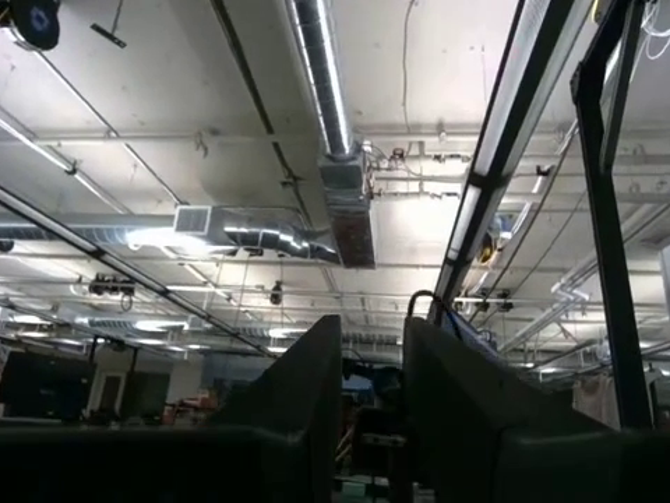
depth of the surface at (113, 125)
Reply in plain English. Relative to the camera, the surface at (113, 125) sits at a depth of 257.3 cm.
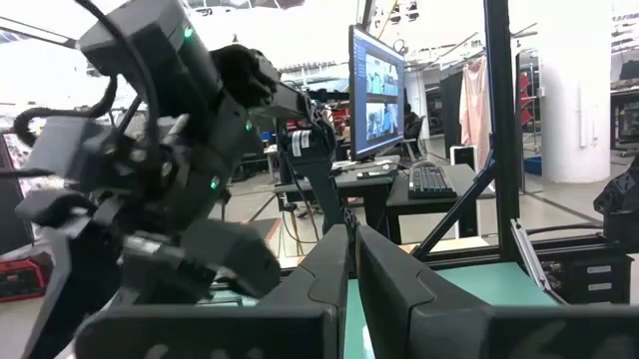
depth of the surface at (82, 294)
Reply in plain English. Relative to the camera, the surface at (82, 294) sits at a depth of 20.6 cm.
